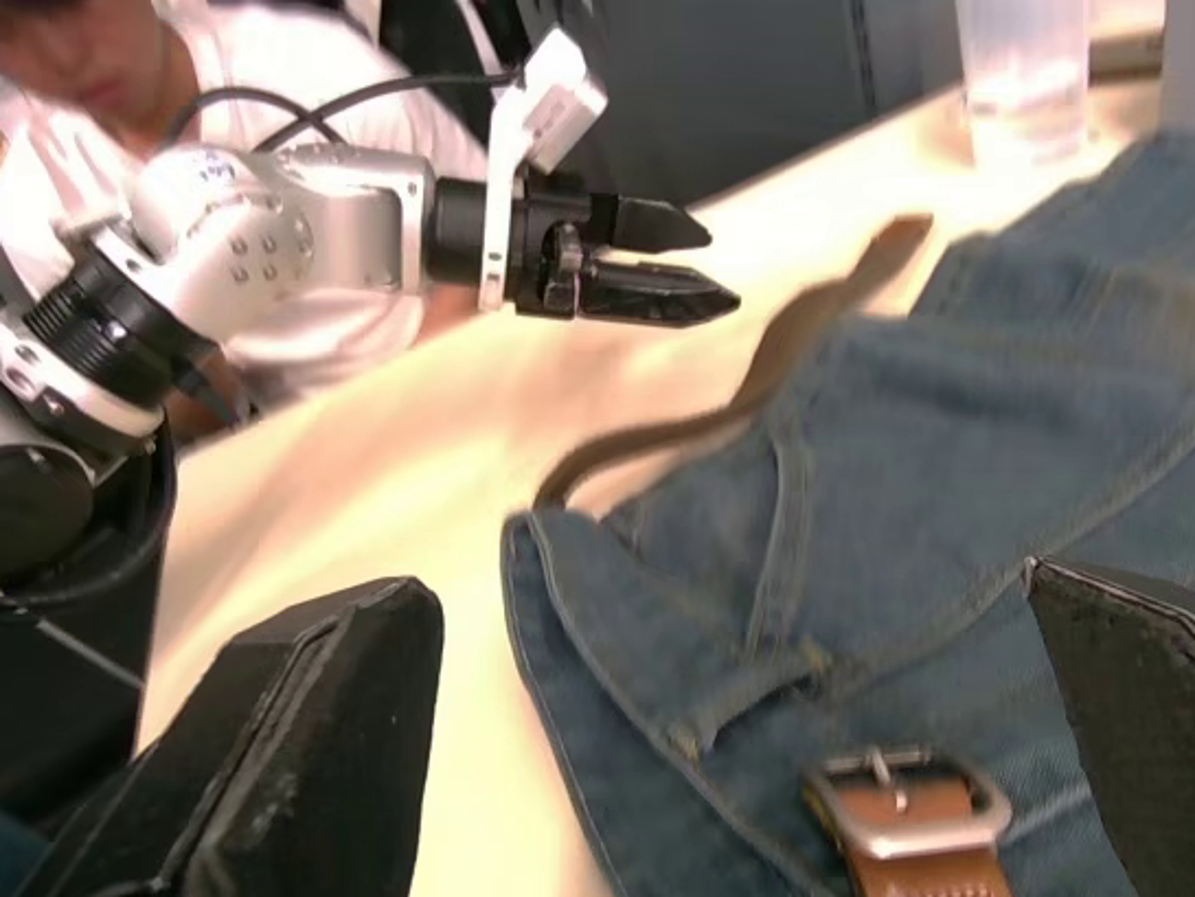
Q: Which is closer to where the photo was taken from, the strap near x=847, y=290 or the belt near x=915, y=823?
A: belt
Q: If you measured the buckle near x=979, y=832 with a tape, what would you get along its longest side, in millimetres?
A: 42
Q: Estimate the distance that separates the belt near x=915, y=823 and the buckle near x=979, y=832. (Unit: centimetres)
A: 1.3
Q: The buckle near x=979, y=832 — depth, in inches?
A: 7.1
